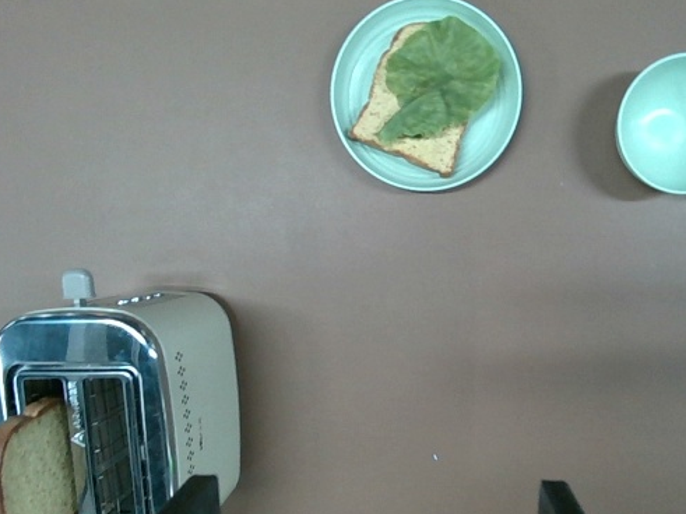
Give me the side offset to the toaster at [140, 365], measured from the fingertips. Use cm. left 21.9 cm
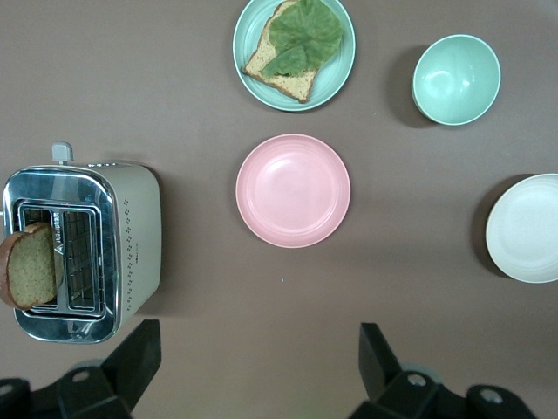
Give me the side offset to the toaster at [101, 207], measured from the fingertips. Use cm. left 22.7 cm
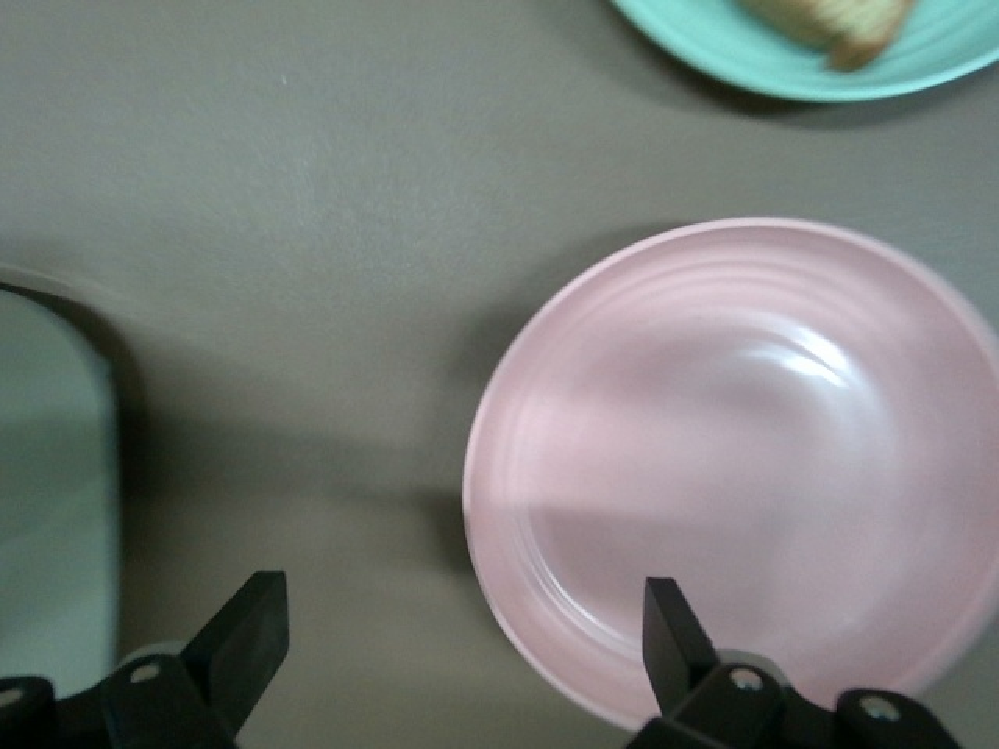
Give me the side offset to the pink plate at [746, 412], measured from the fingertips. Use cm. right 10.6 cm
